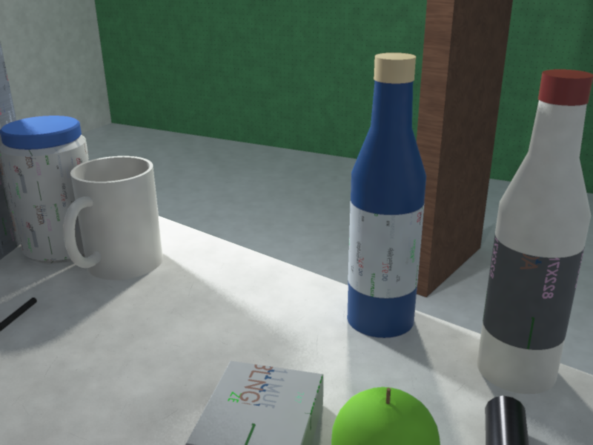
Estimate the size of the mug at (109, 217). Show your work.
Real span ~ 12.9 cm
Edge pixels: (103, 158), (117, 279)
Apparent span = sqrt((117 - 103)**2 + (279 - 158)**2) = 122 px
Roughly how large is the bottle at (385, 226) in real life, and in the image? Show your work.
Real span ~ 23.5 cm
Edge pixels: (380, 337), (395, 52)
Apparent span = sqrt((395 - 380)**2 + (337 - 52)**2) = 285 px
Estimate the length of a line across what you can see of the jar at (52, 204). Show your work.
Real span ~ 15.4 cm
Edge pixels: (38, 117), (62, 262)
Apparent span = sqrt((62 - 38)**2 + (262 - 117)**2) = 147 px
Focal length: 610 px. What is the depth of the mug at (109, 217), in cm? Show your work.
Depth = focal length * real span / apparent span = 610 * 12.9 / 122 = 64.5 cm
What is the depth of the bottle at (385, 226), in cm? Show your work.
Depth = focal length * real span / apparent span = 610 * 23.5 / 285 = 50.3 cm
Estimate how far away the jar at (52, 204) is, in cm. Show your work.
Depth = focal length * real span / apparent span = 610 * 15.4 / 147 = 63.9 cm
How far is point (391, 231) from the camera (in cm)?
47.8
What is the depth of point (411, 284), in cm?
50.8
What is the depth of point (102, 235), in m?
0.595
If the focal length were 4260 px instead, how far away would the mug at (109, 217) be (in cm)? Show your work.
Depth = focal length * real span / apparent span = 4260 * 12.9 / 122 = 450.4 cm
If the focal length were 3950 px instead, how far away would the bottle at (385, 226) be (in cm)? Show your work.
Depth = focal length * real span / apparent span = 3950 * 23.5 / 285 = 325.7 cm
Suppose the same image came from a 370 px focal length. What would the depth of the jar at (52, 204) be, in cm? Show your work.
Depth = focal length * real span / apparent span = 370 * 15.4 / 147 = 38.8 cm
